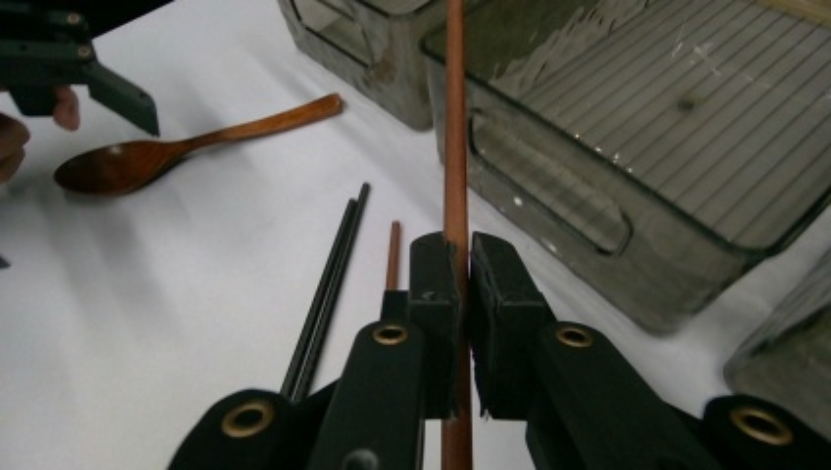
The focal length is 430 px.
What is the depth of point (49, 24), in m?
0.219
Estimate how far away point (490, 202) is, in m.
0.227
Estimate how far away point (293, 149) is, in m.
0.275
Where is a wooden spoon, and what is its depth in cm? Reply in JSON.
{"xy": [108, 171], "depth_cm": 27.2}
